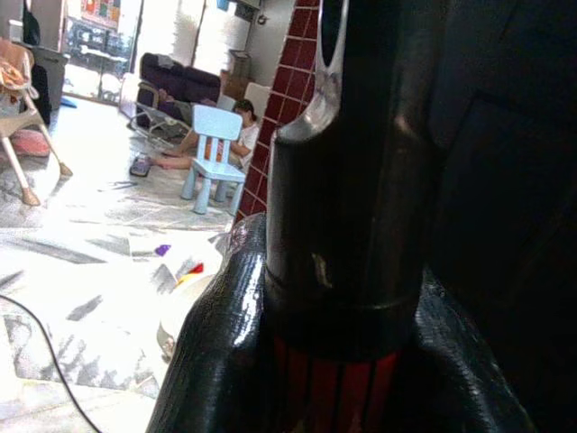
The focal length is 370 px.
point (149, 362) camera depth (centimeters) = 109
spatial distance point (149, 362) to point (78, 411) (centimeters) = 22
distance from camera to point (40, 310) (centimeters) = 114
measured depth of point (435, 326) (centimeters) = 6
